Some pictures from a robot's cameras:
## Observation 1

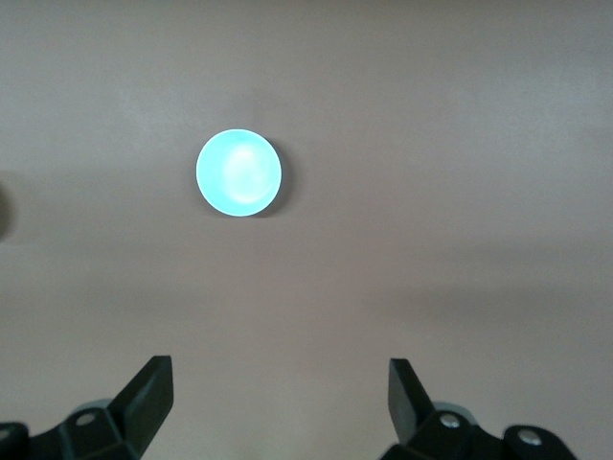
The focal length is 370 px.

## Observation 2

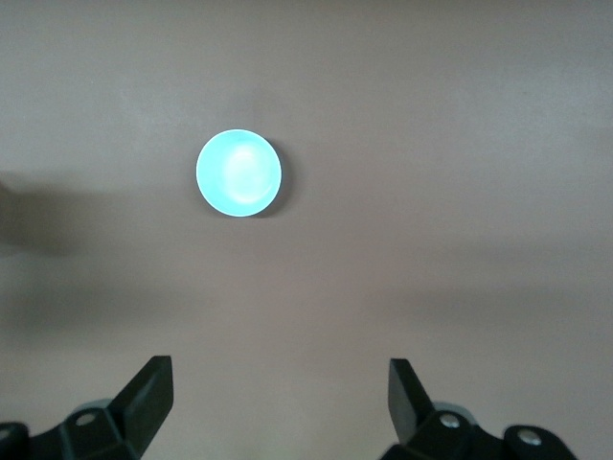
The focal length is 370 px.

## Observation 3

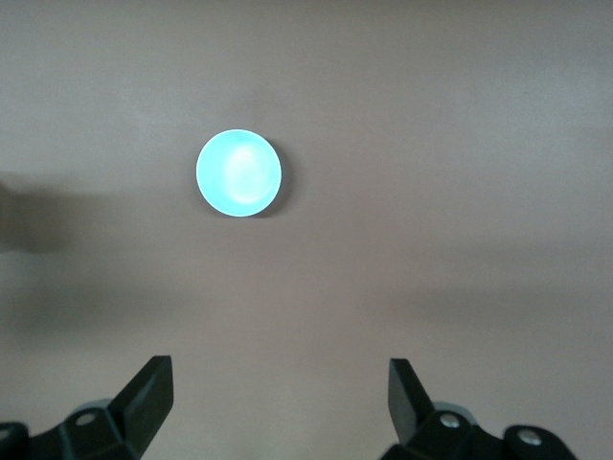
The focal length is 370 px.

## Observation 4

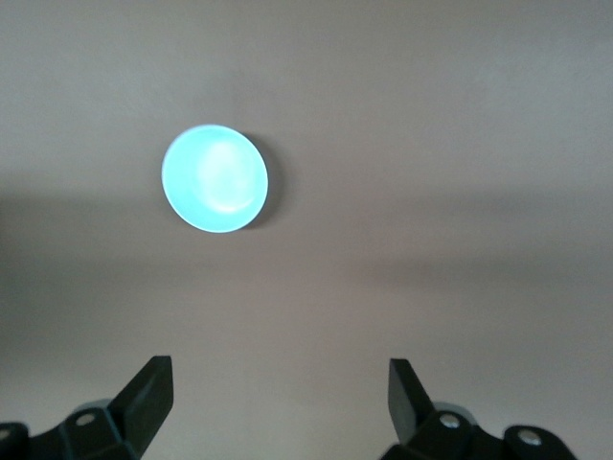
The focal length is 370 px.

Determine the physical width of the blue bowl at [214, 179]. Roughly 4.7 inches.
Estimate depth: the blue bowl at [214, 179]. About 17.6 inches.
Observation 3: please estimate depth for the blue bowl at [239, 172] Close to 21.6 inches.
